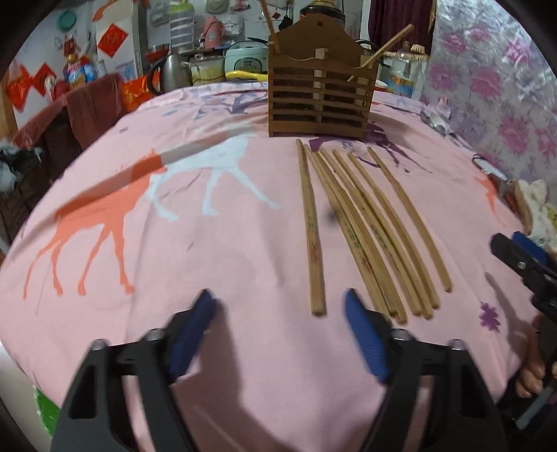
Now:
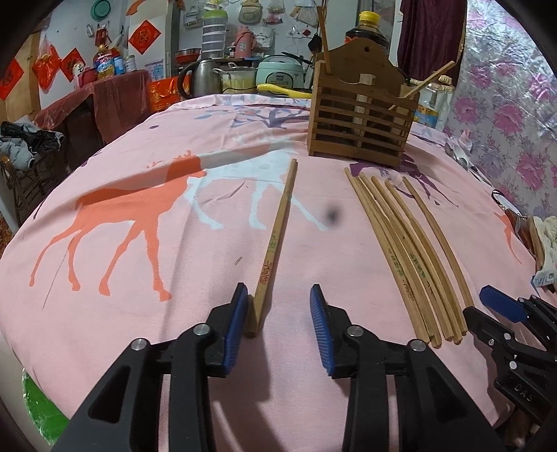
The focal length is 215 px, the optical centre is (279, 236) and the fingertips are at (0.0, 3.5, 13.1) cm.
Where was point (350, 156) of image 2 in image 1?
[311, 132]
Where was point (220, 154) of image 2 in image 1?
[180, 148]
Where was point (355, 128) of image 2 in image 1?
[313, 103]
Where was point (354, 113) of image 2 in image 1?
[310, 88]
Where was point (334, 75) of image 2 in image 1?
[284, 54]
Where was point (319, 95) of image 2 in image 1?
[271, 76]
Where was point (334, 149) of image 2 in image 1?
[294, 127]
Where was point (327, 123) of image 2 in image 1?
[283, 103]
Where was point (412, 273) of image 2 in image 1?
[370, 244]
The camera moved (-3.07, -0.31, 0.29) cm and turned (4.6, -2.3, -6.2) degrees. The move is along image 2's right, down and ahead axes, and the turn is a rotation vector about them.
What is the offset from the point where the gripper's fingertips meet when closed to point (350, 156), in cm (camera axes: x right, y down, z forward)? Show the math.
Match in image 1: (311, 132)
Lens distortion: too large to triangulate
Depth by eye ≈ 28.0 cm
Right of the camera ≈ 10.1 cm
Down from the camera ≈ -11.5 cm
Offset = (right, down, depth) − fingertips = (10.1, -11.5, 28.0) − (0.0, 3.5, 13.1) = (10.1, -15.0, 14.9) cm
Between the fingers? no
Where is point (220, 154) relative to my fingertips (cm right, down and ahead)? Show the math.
Match in image 1: (180, 148)
Lens distortion: too large to triangulate
Depth by eye ≈ 24.2 cm
Right of the camera ≈ -7.3 cm
Down from the camera ≈ -10.1 cm
Offset = (right, down, depth) − fingertips = (-7.3, -10.1, 24.2) − (0.0, 3.5, 13.1) = (-7.3, -13.6, 11.1) cm
Between the fingers? no
